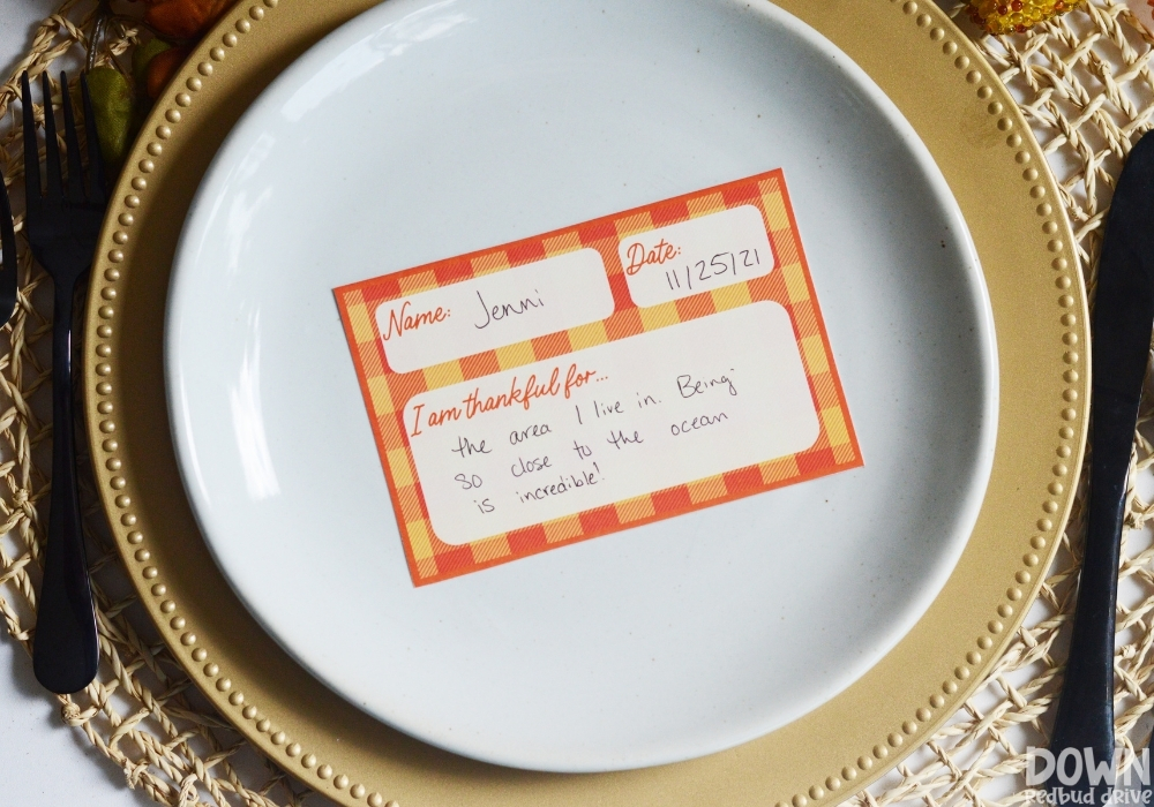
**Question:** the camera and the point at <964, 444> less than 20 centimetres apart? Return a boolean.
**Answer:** false

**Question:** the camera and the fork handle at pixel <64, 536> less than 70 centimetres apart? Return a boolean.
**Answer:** true

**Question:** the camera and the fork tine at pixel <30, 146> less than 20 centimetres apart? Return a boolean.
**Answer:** false

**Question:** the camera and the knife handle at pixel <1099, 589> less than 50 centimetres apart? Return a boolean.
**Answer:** true

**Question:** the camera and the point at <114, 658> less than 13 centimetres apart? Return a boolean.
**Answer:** false

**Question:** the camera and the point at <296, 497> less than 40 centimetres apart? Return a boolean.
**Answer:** true

